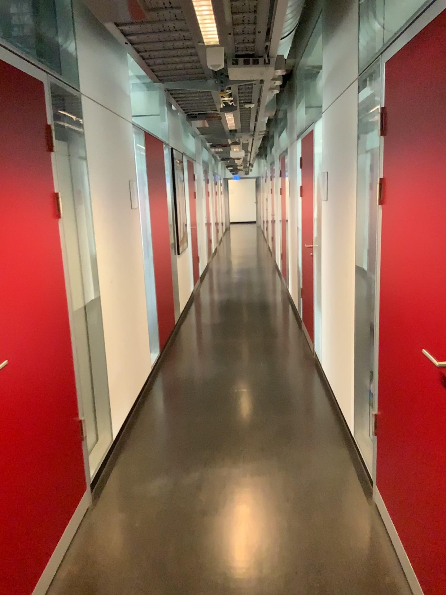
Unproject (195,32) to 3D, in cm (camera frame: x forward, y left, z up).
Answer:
(218, 12, 113)

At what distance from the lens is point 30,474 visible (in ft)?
6.39

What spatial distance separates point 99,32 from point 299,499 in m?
2.96

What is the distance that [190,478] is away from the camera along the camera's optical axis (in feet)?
9.25

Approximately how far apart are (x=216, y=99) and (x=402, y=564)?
12.0 feet

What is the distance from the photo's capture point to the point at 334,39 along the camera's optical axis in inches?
115

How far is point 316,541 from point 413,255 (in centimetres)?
139

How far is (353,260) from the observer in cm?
292

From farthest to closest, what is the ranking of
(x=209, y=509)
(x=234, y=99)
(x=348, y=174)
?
1. (x=234, y=99)
2. (x=348, y=174)
3. (x=209, y=509)

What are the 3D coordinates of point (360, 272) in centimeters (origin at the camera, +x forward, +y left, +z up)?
(282, -78, 11)

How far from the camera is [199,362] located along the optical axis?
4.85m

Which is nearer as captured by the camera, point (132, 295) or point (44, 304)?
point (44, 304)

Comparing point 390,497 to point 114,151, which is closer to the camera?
point 390,497

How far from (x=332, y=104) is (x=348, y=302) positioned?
1.26 metres

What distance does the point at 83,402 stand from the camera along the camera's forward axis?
271cm

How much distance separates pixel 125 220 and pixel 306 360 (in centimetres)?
215

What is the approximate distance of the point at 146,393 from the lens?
4.09 metres

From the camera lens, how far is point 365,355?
2.63 metres

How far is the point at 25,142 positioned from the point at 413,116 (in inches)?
58.2

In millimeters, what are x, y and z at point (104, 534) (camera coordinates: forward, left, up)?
(2393, 565, -1172)

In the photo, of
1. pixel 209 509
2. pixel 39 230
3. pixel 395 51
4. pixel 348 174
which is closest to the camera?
pixel 395 51

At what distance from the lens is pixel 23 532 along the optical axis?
6.19 ft

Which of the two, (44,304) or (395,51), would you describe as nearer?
(395,51)
